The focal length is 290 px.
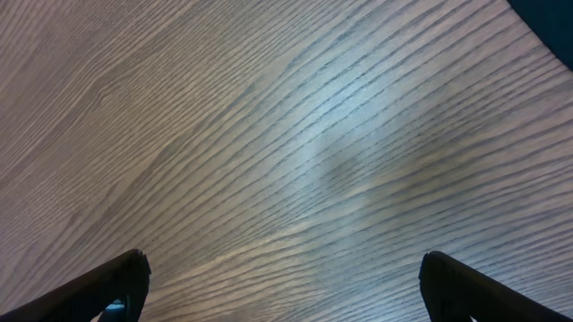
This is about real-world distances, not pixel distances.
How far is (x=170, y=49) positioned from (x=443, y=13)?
0.229 metres

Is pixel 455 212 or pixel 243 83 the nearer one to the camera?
pixel 455 212

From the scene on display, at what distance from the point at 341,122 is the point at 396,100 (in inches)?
1.71

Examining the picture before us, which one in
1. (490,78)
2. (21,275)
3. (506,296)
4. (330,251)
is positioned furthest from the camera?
(21,275)

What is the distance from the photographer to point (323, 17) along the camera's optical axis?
0.738 feet

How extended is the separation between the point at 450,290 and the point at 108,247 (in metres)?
0.357

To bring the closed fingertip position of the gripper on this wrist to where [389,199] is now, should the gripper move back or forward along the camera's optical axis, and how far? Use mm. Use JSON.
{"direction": "forward", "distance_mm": 132}

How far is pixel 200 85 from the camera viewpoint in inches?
10.49

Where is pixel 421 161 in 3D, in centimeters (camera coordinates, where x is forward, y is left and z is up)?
(21.6, -10.2, -0.1)

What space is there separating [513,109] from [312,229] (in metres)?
0.170

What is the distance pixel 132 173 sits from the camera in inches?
11.98

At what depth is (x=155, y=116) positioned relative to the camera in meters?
0.287

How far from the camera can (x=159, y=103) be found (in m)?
0.283

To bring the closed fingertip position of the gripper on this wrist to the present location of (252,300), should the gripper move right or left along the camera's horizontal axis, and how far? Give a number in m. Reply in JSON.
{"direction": "left", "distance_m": 0.029}

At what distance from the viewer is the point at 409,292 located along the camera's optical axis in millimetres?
230

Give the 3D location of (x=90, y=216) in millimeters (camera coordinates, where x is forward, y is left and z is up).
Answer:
(333, 223, -66)

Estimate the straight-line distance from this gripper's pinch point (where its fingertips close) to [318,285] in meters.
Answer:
0.179

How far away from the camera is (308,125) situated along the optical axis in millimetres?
239

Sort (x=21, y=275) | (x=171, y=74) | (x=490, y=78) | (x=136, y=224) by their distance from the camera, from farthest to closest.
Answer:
(x=21, y=275)
(x=136, y=224)
(x=171, y=74)
(x=490, y=78)

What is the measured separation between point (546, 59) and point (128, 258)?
25.4 centimetres

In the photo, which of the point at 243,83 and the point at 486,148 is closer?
the point at 486,148

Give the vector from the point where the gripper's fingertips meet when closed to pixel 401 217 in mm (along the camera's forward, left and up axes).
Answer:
(130, -92, -10)

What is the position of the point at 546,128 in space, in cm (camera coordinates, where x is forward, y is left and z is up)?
(18.9, -17.3, 2.1)

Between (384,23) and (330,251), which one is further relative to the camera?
(330,251)

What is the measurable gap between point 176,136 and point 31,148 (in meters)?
0.215

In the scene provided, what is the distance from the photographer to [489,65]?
19.5 centimetres

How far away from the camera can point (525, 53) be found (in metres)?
0.188
